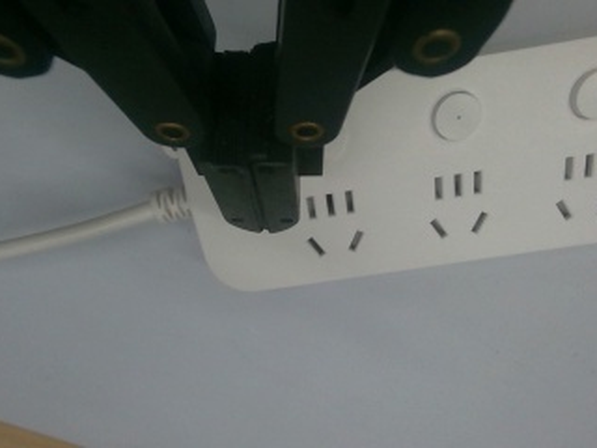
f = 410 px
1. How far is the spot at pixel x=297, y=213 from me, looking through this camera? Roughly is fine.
98 mm.
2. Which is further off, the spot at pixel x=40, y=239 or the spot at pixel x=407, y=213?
The spot at pixel x=40, y=239.
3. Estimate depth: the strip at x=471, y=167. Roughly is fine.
128 mm.
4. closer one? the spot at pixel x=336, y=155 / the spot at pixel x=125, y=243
The spot at pixel x=336, y=155.
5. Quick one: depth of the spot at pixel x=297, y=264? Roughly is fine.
143 mm.
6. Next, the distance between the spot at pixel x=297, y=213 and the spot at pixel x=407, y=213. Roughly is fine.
52 mm.
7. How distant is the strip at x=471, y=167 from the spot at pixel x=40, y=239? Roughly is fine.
162 mm.
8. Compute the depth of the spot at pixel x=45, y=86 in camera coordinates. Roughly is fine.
154 mm.
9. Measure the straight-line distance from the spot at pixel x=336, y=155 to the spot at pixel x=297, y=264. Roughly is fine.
40 mm.
